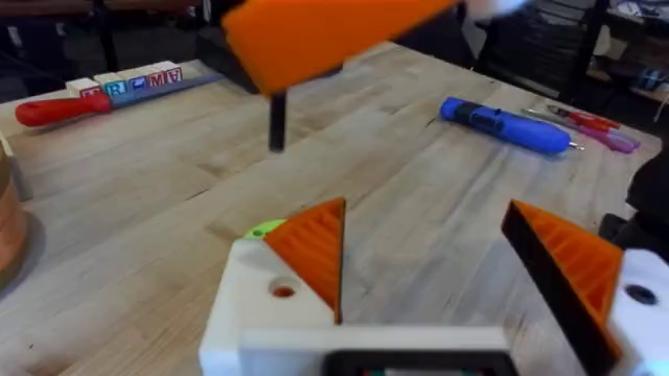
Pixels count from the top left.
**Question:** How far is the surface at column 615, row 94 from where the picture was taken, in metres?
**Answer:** I'd estimate 1.665 m.

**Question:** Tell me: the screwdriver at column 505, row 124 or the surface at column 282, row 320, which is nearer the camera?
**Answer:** The surface at column 282, row 320 is nearer the lens.

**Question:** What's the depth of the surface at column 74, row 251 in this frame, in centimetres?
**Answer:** Looks like 33.6 cm.

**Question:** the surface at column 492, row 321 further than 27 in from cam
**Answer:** no

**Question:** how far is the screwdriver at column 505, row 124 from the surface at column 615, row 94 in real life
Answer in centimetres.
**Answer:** approx 146.2 cm

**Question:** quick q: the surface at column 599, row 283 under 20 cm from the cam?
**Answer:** yes

